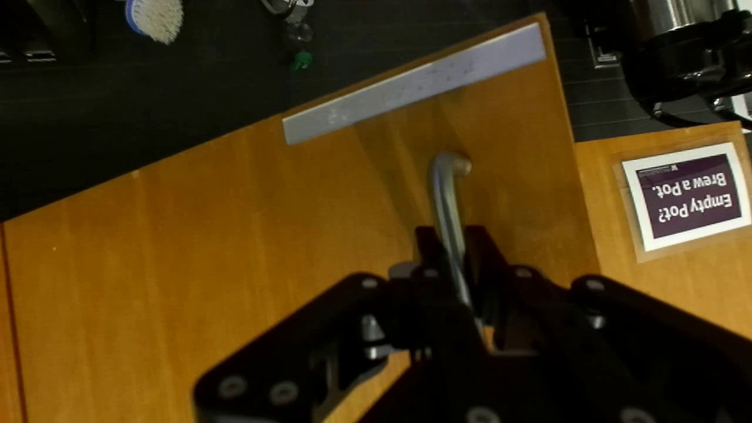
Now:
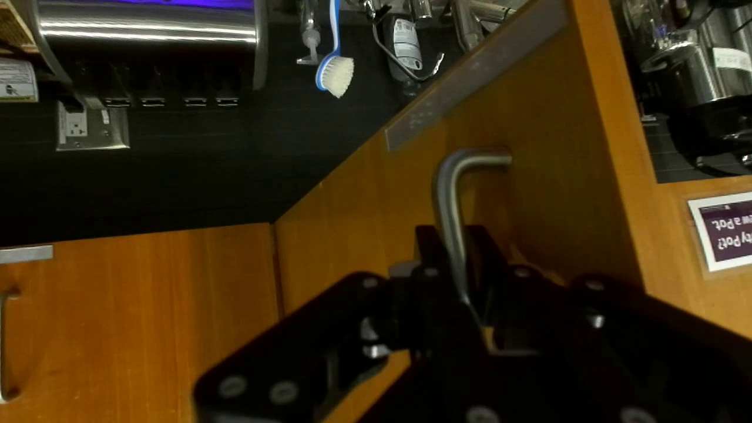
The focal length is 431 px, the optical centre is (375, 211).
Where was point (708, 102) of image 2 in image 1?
[667, 32]
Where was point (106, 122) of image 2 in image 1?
out of view
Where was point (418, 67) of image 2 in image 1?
[306, 3]
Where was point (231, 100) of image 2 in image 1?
[47, 53]
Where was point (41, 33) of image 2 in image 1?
out of view
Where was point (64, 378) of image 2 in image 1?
out of view
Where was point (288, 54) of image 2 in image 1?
out of view
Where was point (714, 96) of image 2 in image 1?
[674, 24]
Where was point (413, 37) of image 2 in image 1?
out of view
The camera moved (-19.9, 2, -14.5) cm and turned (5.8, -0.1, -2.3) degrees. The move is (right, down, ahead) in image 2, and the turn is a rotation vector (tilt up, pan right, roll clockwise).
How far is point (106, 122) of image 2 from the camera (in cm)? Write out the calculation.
In image 1: out of view, so can't triangulate
Estimated depth ≈ 76.7 cm
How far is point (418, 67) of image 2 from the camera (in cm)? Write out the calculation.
In image 1: (306, 3)
Lens distortion: small
Without the rotation = (306, 3) rotated by (-5.8, 0.1, 2.3) degrees = (317, 52)
Disparity in x = 317 − 418 = -101 px
Pixels from centre = 317 − 375 = -58 px
Depth = (focal length × move right − pixels from centre × move ahead) / disparity = (431 × (-19.9) − (-58) × (-14.5)) / (-101) = (-8576.9 − 841) / (-101) = -9417.9 / (-101) = 93.2 cm
